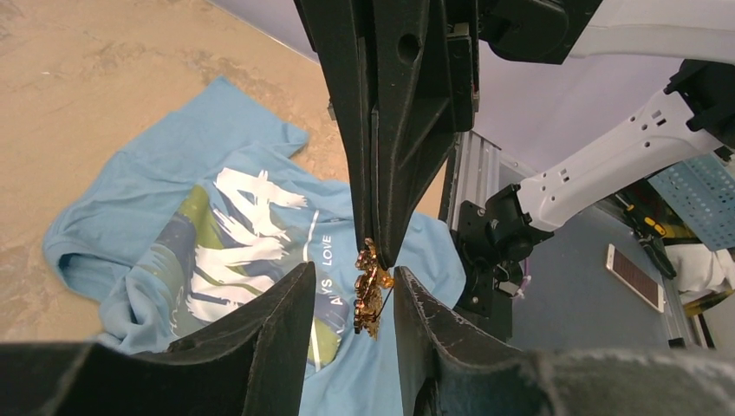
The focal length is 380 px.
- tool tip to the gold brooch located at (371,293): 0.6 in
